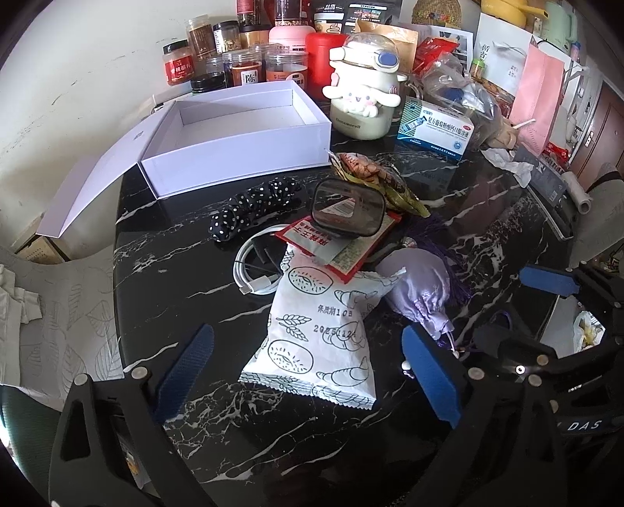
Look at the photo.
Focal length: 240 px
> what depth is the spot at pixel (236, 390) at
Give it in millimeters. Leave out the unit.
145
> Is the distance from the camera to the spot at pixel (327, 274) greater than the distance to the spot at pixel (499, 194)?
No
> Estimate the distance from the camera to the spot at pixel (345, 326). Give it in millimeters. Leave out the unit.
129
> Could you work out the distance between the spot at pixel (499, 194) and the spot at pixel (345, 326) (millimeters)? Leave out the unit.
359
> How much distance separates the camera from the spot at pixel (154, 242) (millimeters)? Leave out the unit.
218
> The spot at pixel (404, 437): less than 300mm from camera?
Yes
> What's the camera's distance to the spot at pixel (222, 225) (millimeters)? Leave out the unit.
205
